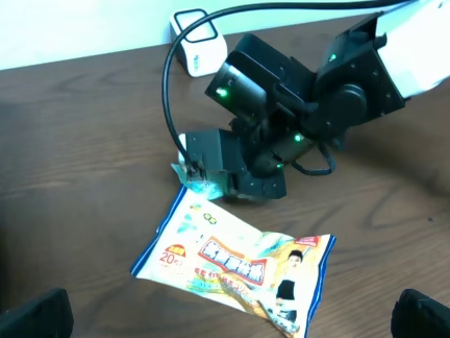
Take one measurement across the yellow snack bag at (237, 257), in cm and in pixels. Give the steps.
Real span: about 21.8 cm
Endpoints: (162, 224), (320, 294)
Span in pixels = sqrt((320 - 162)^2 + (294 - 224)^2) = 173 px
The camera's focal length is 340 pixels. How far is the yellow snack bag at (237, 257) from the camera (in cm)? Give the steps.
Depth = focal length * real span / span in pixels = 340 * 21.8 / 173 = 42.8 cm
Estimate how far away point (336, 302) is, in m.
0.413
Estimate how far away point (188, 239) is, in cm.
43.7
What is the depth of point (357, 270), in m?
0.441
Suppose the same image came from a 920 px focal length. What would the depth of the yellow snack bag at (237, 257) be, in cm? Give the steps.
Depth = focal length * real span / span in pixels = 920 * 21.8 / 173 = 115.9 cm
